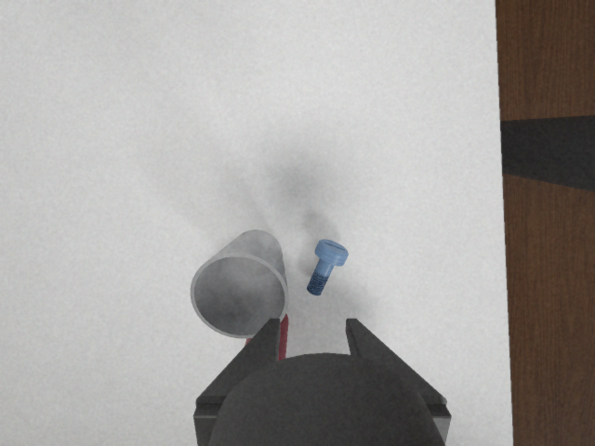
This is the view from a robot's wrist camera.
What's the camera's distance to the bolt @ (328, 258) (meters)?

0.25 meters

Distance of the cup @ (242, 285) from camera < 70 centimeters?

Yes

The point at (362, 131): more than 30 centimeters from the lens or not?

No

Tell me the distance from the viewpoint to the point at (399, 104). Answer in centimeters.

23 centimeters

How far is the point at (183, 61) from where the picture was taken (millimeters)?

226 millimeters

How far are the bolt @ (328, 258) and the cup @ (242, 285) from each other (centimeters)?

9 centimeters

